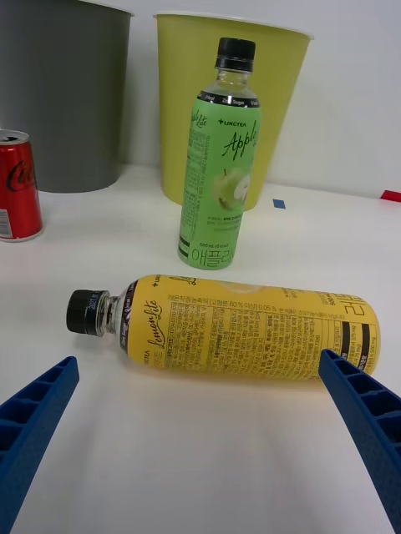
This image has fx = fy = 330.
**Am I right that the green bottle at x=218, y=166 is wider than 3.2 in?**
nope

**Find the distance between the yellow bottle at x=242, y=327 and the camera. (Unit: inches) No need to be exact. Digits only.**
8

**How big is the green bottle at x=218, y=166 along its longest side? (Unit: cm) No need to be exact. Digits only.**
21

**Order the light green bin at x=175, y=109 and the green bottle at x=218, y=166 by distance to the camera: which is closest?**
green bottle

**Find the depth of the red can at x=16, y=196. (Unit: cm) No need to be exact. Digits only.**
33

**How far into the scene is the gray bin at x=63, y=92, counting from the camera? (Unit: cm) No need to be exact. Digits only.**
41

